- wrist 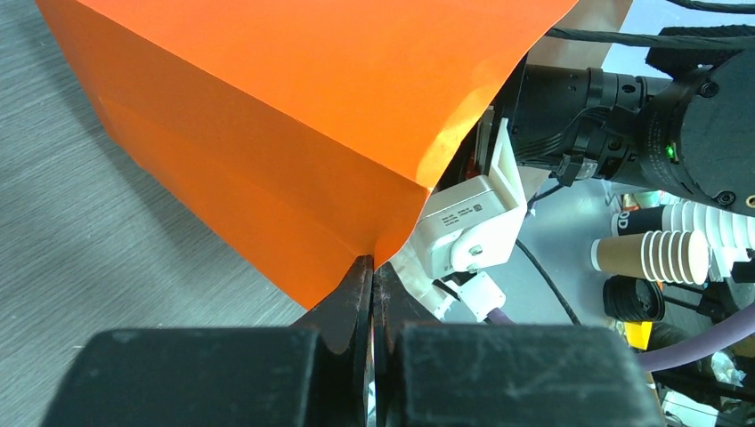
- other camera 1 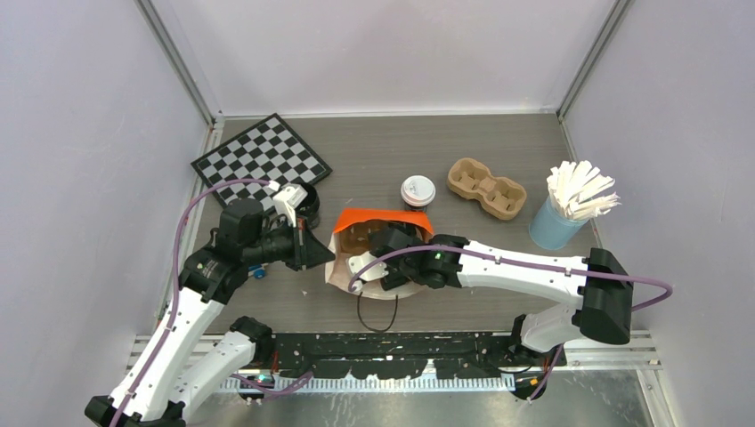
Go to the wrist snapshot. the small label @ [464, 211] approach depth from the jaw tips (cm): 3
